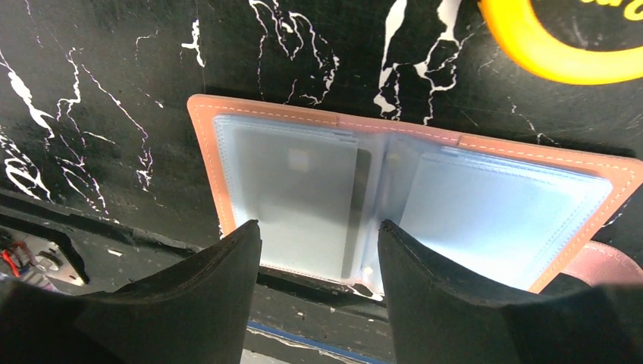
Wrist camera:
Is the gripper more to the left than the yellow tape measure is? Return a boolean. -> True
